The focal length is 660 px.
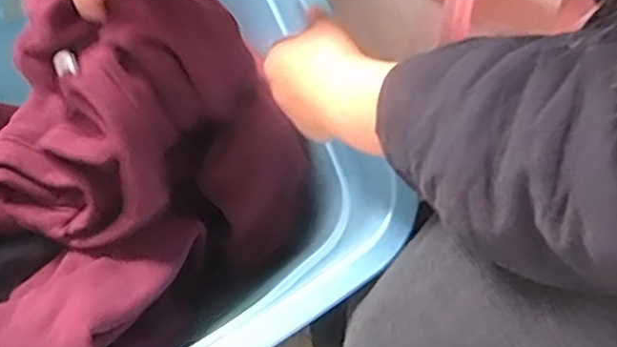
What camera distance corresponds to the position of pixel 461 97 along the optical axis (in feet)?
1.09

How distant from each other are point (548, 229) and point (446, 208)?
0.158 feet

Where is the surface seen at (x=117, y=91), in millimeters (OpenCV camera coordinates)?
(-154, -66, 509)

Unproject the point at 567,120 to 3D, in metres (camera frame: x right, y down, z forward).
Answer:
(0.113, -0.024, 0.303)

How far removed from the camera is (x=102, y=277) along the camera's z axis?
531mm

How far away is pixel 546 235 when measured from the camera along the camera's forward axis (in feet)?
1.03

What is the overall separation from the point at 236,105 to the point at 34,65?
0.664 ft

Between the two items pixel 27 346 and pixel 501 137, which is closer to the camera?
pixel 501 137

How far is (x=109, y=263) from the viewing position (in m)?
0.56

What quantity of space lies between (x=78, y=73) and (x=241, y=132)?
0.627ft

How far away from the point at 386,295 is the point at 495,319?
0.07m

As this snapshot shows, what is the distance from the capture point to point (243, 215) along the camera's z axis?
63.8 centimetres

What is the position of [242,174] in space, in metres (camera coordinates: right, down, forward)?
(-0.065, 0.001, 0.636)

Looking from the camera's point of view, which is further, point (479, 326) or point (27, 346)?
point (27, 346)

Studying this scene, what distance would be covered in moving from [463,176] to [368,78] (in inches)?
3.55

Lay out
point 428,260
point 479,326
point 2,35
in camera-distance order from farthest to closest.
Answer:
point 2,35 > point 428,260 > point 479,326

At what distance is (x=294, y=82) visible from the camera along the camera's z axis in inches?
16.98

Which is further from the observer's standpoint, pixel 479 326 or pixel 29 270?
pixel 29 270

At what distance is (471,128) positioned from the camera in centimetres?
32.6

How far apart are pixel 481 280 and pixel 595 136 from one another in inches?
4.35

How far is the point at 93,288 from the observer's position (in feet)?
1.65

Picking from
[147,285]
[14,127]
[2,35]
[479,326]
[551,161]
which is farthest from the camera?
[2,35]

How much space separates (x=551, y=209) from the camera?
30.8 cm
